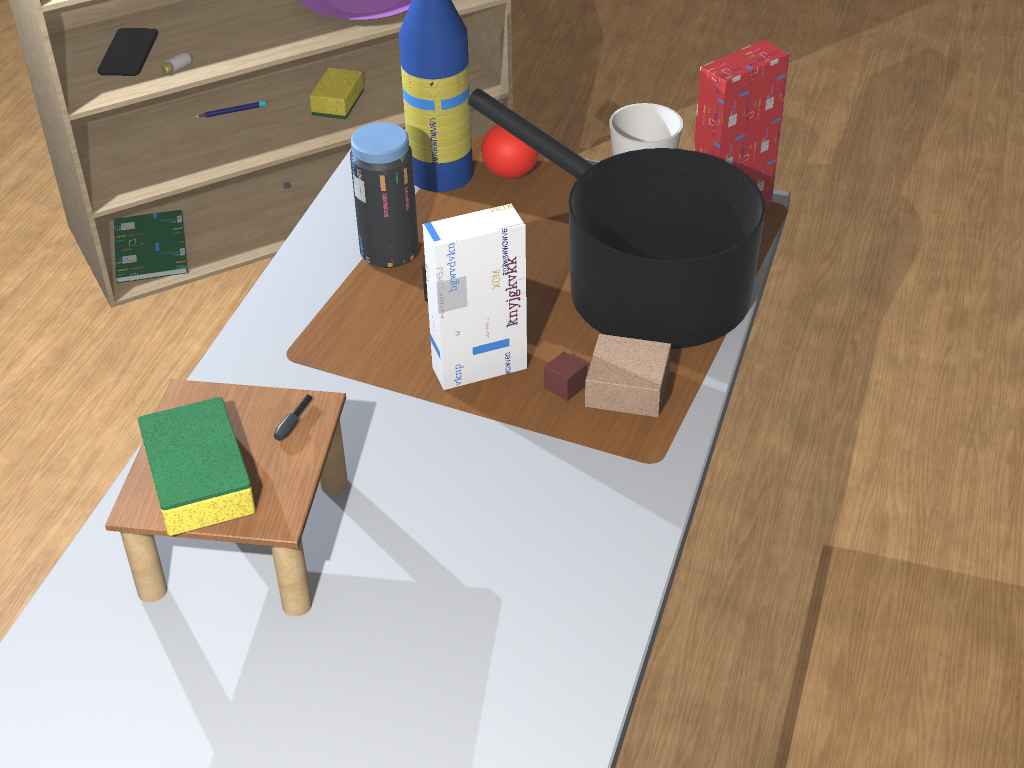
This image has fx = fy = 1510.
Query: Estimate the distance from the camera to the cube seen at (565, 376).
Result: The cube seen at (565, 376) sits about 1.47 m away.
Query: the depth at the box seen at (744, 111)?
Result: Approximately 1.60 m.
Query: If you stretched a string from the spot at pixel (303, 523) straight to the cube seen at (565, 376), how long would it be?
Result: Estimated: 0.35 m.
